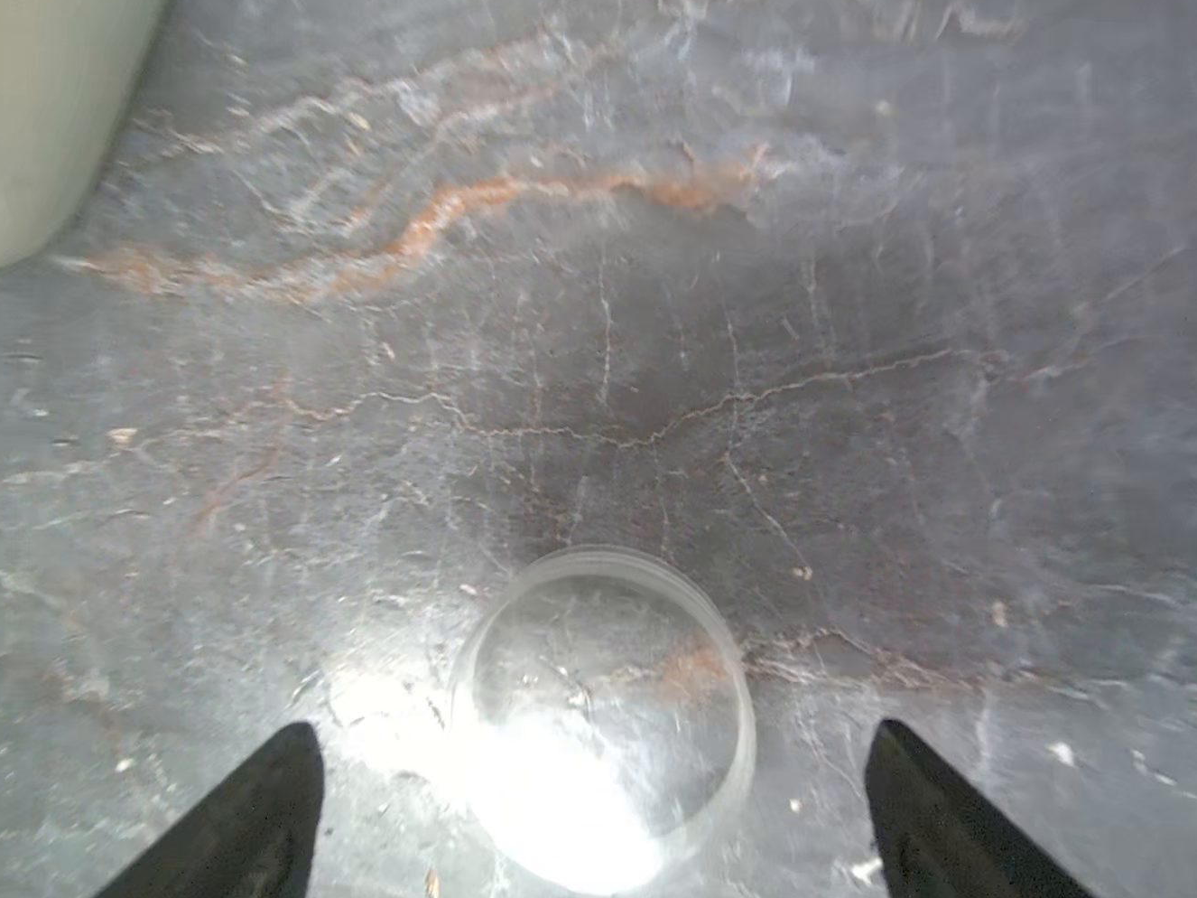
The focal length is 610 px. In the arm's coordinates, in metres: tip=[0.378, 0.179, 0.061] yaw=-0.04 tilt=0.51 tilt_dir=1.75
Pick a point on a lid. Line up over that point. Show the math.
Lid: at (588, 642)
Spot straight below the gripper: (622, 670)
Offset right in the picture ≈ -0.008 m
Offset up in the picture ≈ 0.006 m
Picture right, in the arm's axes = (cos(yaw), sin(yaw)) = (cos(-0.04), sin(-0.04)) = (0.999, -0.040)
Picture up, in the arm's axes = (-sin(yaw), cos(yaw)) = (0.040, 0.999)
Move = offset right × picture right + offset up × picture up = -0.008 × (0.999, -0.040) + 0.006 × (0.040, 0.999) = (-0.008, 0.006) m
Target = tip + move = (0.378, 0.179) + (-0.008, 0.006) = (0.370, 0.185) m
Distance to move = √((-0.008)² + 0.006²) = 0.010 m
Lined up before moving (within 0.02 m)? 0.010 < 0.02, so yes
